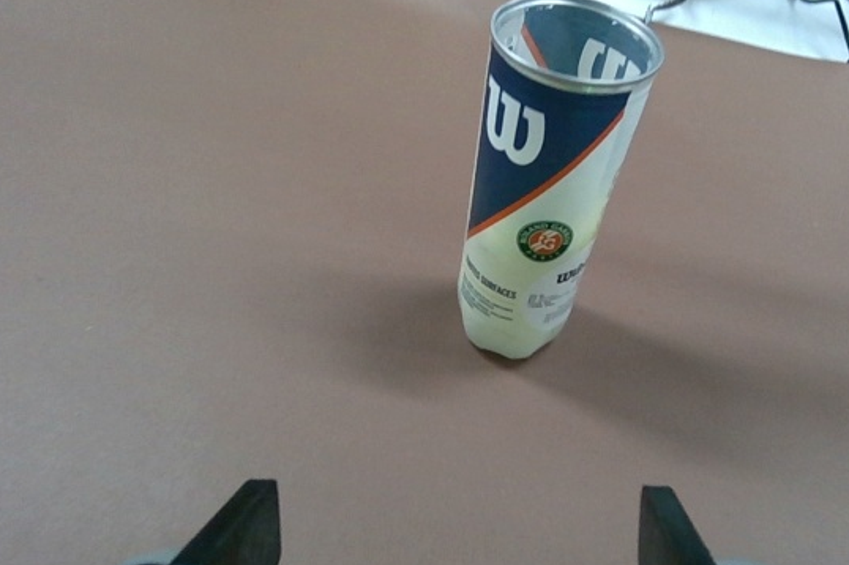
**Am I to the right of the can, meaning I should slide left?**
no

